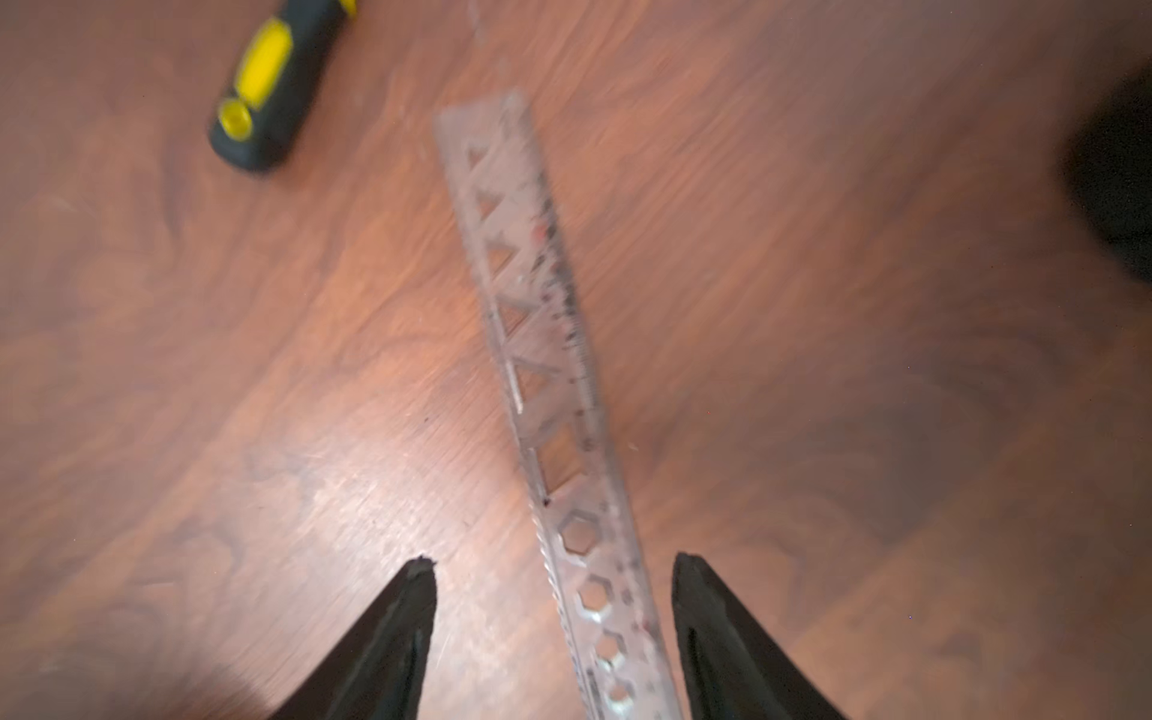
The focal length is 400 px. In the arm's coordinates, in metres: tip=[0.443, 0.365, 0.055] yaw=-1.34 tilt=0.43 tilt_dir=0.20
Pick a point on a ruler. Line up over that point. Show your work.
Ruler: pixel (486, 138)
Where the gripper would land: (561, 513)
Offset right in the picture ≈ -0.024 m
Offset up in the picture ≈ 0.112 m
Picture right, in the arm's axes = (cos(yaw), sin(yaw)) = (cos(-1.34), sin(-1.34)) = (0.229, -0.973)
Picture up, in the arm's axes = (-sin(yaw), cos(yaw)) = (0.973, 0.229)
Move = offset right × picture right + offset up × picture up = -0.024 × (0.229, -0.973) + 0.112 × (0.973, 0.229) = (0.103, 0.049) m
New position = tip + move = (0.443, 0.365) + (0.103, 0.049) = (0.546, 0.414) m
Length of the move = √(0.103² + 0.049²) = 0.114 m
Lined up before moving (within 0.02 m)? 0.114 ≥ 0.02, so no
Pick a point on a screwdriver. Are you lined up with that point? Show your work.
Screwdriver: pixel (261, 111)
Where the gripper would land: (561, 513)
Offset right in the picture ≈ -0.090 m
Offset up in the picture ≈ 0.117 m
Picture right, in the arm's axes = (cos(yaw), sin(yaw)) = (cos(-1.34), sin(-1.34)) = (0.229, -0.973)
Picture up, in the arm's axes = (-sin(yaw), cos(yaw)) = (0.973, 0.229)
Move = offset right × picture right + offset up × picture up = -0.090 × (0.229, -0.973) + 0.117 × (0.973, 0.229) = (0.093, 0.114) m
New position = tip + move = (0.443, 0.365) + (0.093, 0.114) = (0.536, 0.479) m
Length of the move = √(0.093² + 0.114²) = 0.147 m
Lined up (within 0.02 m)? 0.147 ≥ 0.02, so no
